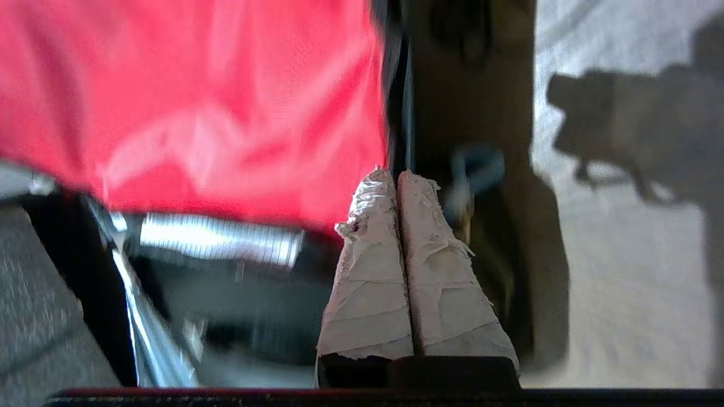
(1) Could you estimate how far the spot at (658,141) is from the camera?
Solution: 22.4 cm
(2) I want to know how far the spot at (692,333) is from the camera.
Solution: 25.2 cm
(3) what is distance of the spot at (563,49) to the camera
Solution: 22.9 cm
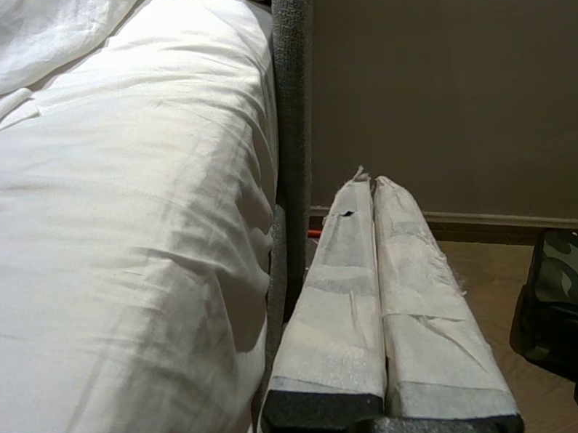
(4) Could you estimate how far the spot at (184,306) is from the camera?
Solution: 28.1 cm
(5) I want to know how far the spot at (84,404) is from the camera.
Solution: 20.7 cm
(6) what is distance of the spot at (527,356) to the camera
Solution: 84.5 cm
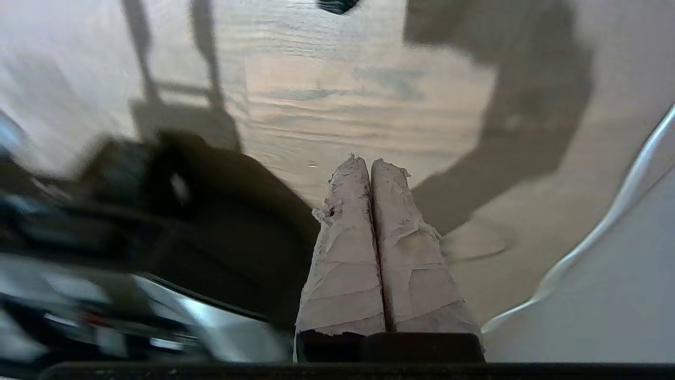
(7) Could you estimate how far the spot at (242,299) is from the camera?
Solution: 41.5 cm
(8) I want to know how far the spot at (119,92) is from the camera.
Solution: 49.6 cm
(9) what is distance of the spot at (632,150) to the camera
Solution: 46.1 cm
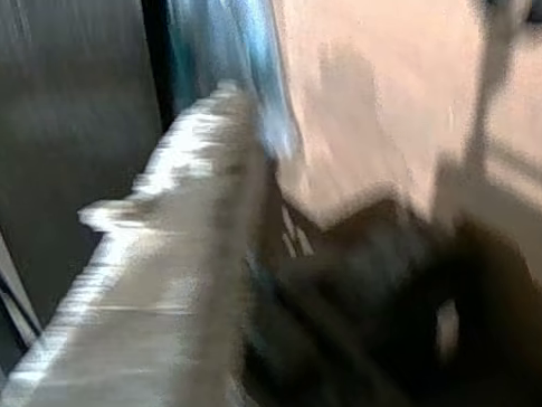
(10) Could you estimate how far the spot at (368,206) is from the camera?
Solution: 74.0 cm
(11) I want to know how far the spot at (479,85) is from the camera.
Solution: 53.8 cm
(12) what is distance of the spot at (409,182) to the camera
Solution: 66.5 cm
